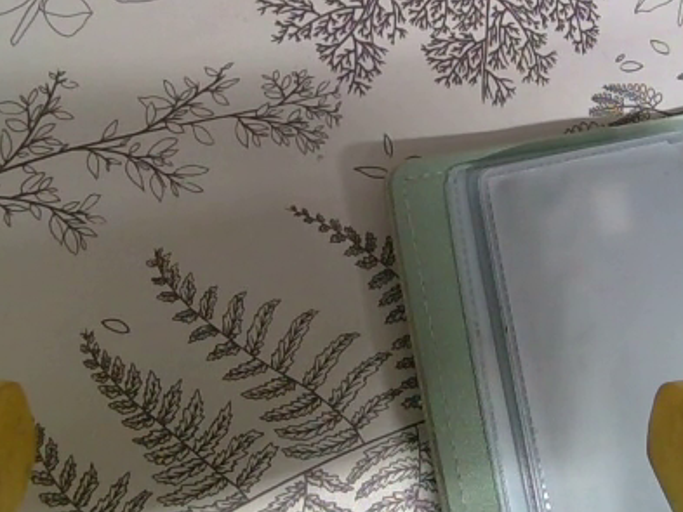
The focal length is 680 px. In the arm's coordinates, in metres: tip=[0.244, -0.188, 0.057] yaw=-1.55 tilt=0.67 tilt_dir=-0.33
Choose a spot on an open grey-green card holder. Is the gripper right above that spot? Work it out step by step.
Open grey-green card holder: pixel (576, 334)
Going straight down, the gripper lands at: (308, 369)
Error right in the image ≈ 0.054 m
Error up in the image ≈ 0.006 m
Image right, in the arm's axes = (cos(yaw), sin(yaw)) = (cos(-1.55), sin(-1.55)) = (0.021, -1.000)
Image up, in the arm's axes = (-sin(yaw), cos(yaw)) = (1.000, 0.021)
Move = error right × image right + error up × image up = 0.054 × (0.021, -1.000) + 0.006 × (1.000, 0.021) = (0.007, -0.054) m
Goal = tip + move = (0.244, -0.188) + (0.007, -0.054) = (0.251, -0.242) m
Length of the move = √(0.007² + (-0.054)²) = 0.054 m
Lined up (within 0.02 m)? 0.054 ≥ 0.02, so no
